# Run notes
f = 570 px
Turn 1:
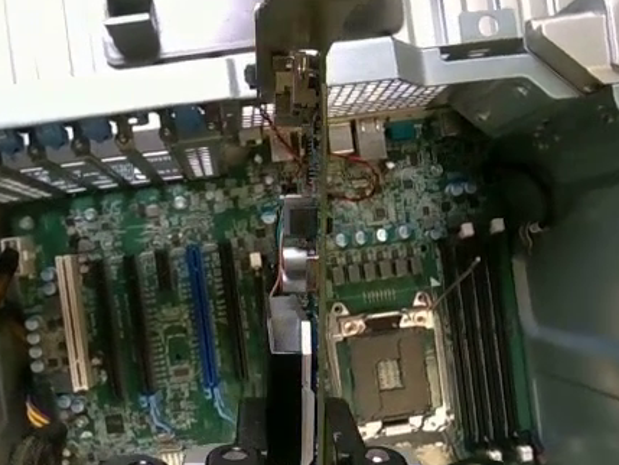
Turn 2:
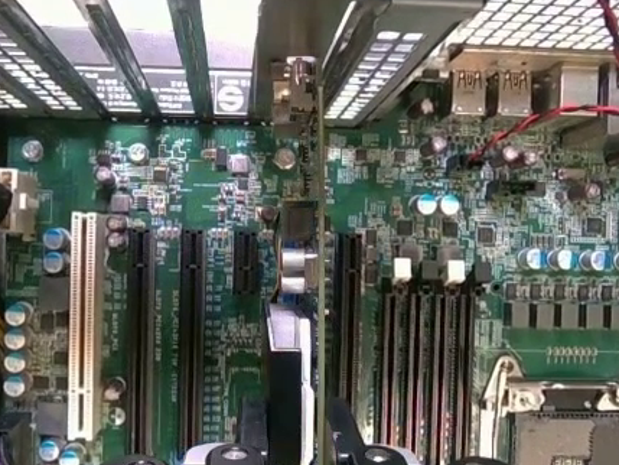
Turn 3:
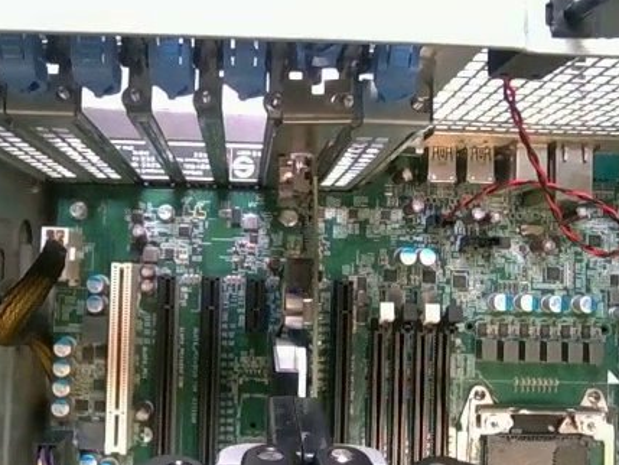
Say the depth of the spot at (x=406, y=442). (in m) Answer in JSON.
{"estimate_m": 0.266}
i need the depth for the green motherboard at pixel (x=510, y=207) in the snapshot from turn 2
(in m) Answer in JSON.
{"estimate_m": 0.242}
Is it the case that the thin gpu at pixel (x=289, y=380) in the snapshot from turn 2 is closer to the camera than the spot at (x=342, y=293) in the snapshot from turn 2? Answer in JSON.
{"estimate": true}
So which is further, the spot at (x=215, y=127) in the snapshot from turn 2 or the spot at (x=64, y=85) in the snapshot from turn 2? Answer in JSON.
{"estimate": "spot at (x=215, y=127) in the snapshot from turn 2"}
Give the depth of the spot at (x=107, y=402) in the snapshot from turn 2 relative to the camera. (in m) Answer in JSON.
{"estimate_m": 0.212}
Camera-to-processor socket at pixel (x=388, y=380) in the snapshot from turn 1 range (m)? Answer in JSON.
{"estimate_m": 0.372}
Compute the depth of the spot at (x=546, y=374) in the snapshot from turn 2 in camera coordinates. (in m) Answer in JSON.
{"estimate_m": 0.240}
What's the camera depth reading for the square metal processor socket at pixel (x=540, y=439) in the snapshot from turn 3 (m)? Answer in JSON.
{"estimate_m": 0.274}
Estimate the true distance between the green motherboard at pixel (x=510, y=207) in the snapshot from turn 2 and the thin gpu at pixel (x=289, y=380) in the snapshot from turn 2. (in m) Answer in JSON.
{"estimate_m": 0.148}
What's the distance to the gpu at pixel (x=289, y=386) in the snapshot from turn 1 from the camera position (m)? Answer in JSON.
{"estimate_m": 0.136}
